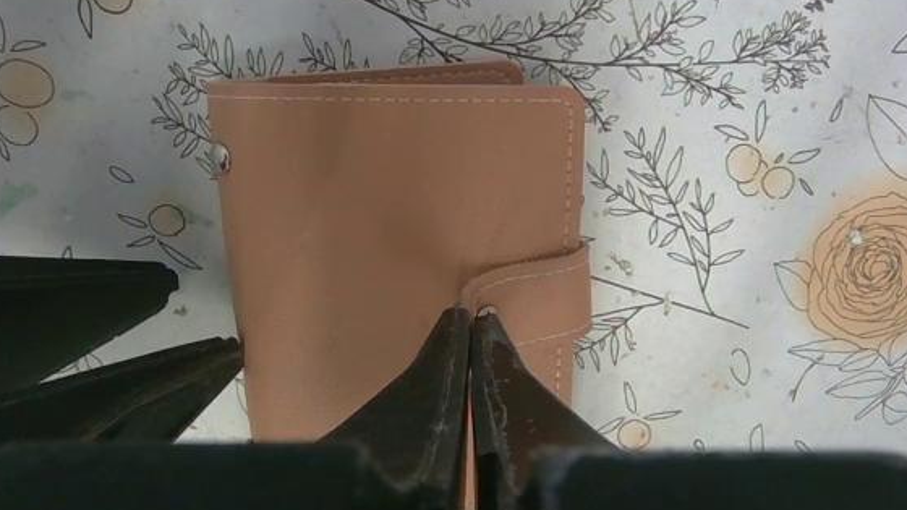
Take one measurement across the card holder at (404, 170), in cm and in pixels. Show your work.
True span ~ 7.9 cm
Edges: (229, 263), (578, 233)
Apparent span = sqrt((578 - 229)**2 + (263 - 233)**2) = 350 px
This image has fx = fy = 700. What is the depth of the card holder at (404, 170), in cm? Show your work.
Distance from the camera = focal length * true span / apparent span = 700 * 7.9 / 350 = 15.8 cm
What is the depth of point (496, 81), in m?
0.16
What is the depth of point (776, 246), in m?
0.18
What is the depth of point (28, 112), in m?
0.16
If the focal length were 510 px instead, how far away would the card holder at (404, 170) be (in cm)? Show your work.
Distance from the camera = focal length * true span / apparent span = 510 * 7.9 / 350 = 11.5 cm
